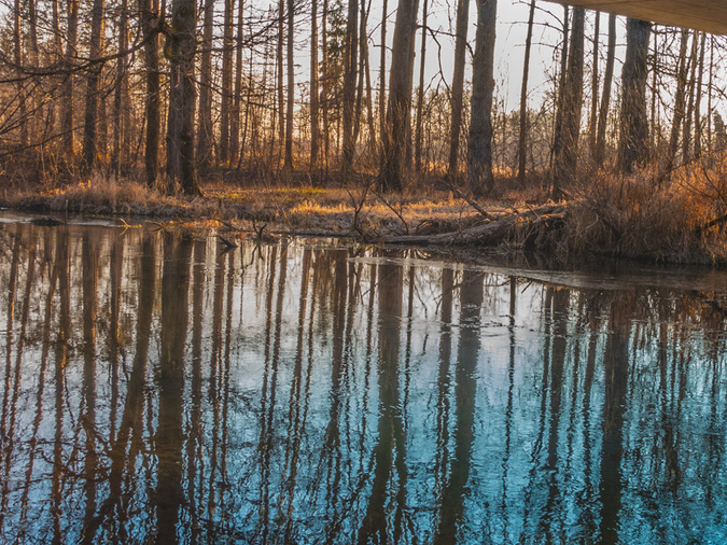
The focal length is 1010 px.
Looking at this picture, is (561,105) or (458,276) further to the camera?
(561,105)

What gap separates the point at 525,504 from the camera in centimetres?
441

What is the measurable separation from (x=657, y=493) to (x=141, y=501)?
2319mm

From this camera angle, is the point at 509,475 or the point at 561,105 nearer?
the point at 509,475

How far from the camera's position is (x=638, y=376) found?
7009mm

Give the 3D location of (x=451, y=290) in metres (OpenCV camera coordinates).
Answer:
(1.00, 0.20, 11.17)

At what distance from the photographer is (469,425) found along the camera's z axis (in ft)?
18.4

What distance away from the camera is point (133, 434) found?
206 inches

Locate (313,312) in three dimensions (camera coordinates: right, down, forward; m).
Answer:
(-0.44, 0.37, 9.27)

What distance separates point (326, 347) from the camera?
7.64m

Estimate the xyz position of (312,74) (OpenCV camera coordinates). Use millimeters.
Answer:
(-1850, -7451, 38035)

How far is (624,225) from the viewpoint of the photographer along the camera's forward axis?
15.6 meters

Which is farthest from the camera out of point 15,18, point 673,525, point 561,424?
point 15,18

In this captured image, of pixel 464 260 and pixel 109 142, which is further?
pixel 109 142

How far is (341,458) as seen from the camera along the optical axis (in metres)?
4.93

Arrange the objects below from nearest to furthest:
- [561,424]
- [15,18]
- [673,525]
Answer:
[673,525] → [561,424] → [15,18]

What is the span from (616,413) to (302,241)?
10898 mm

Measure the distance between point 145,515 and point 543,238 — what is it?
41.5ft

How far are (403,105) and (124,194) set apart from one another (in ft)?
33.1

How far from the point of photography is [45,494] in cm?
432

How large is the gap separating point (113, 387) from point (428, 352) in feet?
7.88

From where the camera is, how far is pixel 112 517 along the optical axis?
4103 millimetres

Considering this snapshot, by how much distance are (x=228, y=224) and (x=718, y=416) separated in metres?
13.5
